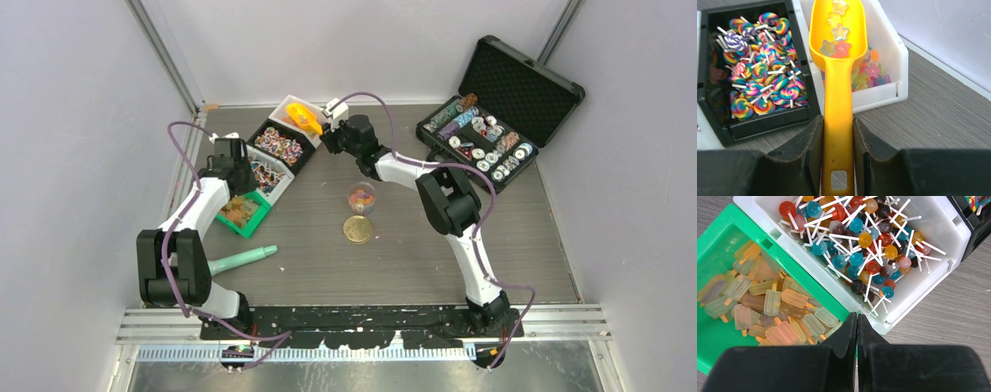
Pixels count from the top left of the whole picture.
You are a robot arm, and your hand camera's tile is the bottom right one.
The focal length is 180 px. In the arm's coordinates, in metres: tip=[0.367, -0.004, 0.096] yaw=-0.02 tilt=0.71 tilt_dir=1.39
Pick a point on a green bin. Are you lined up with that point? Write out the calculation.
Green bin: pixel (720, 231)
Going straight down, the gripper lands at: (848, 297)
Gap right in the image ≈ -0.097 m
Gap up in the image ≈ 0.066 m
Image right, in the arm's axes = (cos(yaw), sin(yaw)) = (cos(-0.02), sin(-0.02)) = (1.000, -0.020)
Image up, in the arm's axes = (-sin(yaw), cos(yaw)) = (0.020, 1.000)
Move = gap right · image right + gap up · image up = -0.097 · (1.000, -0.020) + 0.066 · (0.020, 1.000) = (-0.096, 0.068) m
Target = tip + move = (0.367, -0.004) + (-0.096, 0.068) = (0.271, 0.064) m
Length of the move = √((-0.096)² + 0.068²) = 0.118 m
Lined up (within 0.02 m)? 0.118 ≥ 0.02, so no
